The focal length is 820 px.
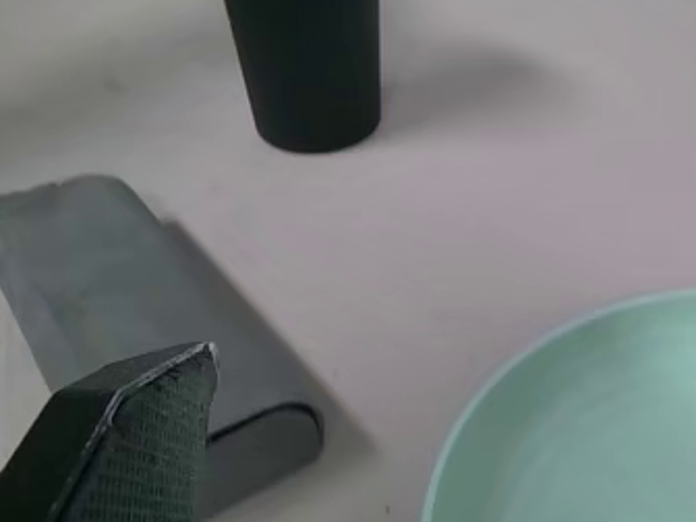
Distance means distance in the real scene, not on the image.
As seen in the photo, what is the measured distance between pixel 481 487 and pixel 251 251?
0.526 feet

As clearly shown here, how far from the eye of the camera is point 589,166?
0.352m

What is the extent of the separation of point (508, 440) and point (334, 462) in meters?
0.055

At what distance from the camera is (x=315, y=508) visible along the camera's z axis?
0.224m

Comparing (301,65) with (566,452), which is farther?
(301,65)

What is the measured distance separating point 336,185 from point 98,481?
0.295 metres

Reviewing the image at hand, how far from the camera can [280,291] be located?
30.4 centimetres

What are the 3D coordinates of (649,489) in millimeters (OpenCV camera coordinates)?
(79, 60, 206)

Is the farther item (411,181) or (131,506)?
(411,181)

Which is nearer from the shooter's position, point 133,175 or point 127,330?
point 127,330

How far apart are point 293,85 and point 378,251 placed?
92mm

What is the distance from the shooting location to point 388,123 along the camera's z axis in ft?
1.310

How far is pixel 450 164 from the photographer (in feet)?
1.193

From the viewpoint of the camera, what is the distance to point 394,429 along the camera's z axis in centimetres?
24.3

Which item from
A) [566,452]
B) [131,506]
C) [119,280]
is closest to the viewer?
[131,506]

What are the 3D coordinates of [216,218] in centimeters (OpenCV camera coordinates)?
(-5.4, -1.7, 34.7)

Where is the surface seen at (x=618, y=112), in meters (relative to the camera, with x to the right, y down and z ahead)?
(0.129, -0.071, 0.388)

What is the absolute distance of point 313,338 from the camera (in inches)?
11.02

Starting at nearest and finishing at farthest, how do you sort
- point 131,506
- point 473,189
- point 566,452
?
point 131,506, point 566,452, point 473,189

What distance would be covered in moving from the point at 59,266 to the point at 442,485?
0.531 ft

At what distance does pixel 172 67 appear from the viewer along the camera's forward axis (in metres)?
0.473

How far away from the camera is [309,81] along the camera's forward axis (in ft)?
1.185

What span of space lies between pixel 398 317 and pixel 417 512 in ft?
0.267
